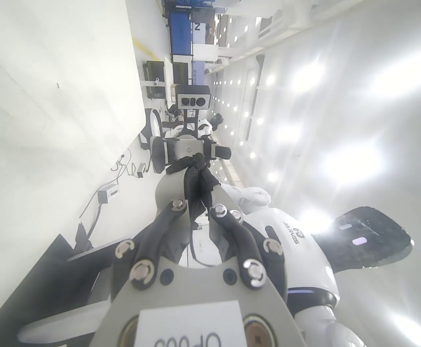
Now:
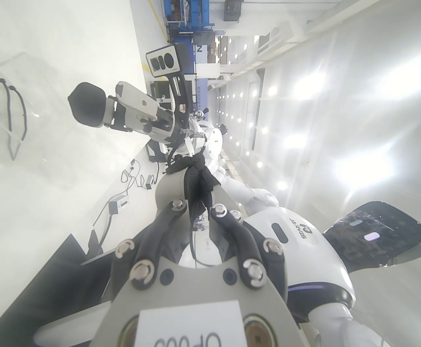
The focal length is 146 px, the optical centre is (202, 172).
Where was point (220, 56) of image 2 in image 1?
[219, 37]
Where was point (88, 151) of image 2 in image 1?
[69, 151]
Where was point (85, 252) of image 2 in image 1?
[72, 247]
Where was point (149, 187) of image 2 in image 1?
[141, 175]
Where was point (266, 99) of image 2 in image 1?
[264, 88]
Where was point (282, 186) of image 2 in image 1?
[272, 178]
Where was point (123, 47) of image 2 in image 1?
[111, 22]
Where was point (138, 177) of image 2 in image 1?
[129, 165]
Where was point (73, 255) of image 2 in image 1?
[60, 252]
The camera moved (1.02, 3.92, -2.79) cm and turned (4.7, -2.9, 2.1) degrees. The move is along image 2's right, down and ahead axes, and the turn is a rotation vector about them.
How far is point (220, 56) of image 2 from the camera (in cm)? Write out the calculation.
In image 1: (219, 37)
Lens distortion: small
With the camera's turn undone = (219, 37) rotated by (-4.7, 2.9, -2.1) degrees = (221, 56)
Disparity in x = 221 − 220 = 1 px, too small to triangulate
Depth ≈ 579.8 cm
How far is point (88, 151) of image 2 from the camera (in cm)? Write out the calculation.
In image 1: (69, 151)
Lens distortion: small
With the camera's turn undone = (69, 151) rotated by (-4.7, 2.9, -2.1) degrees = (82, 168)
Disparity in y = 168 − 151 = 17 px
Pixels from centre = 168 − 172 = -4 px
Depth = (focal length × move down − pixels from centre × move ahead) ÷ disparity = (146 × 3.92 − (-4) × (-2.79)) ÷ 17 = (572.32 − 11.16) ÷ 17 = 561.16 ÷ 17 = 33.0 cm
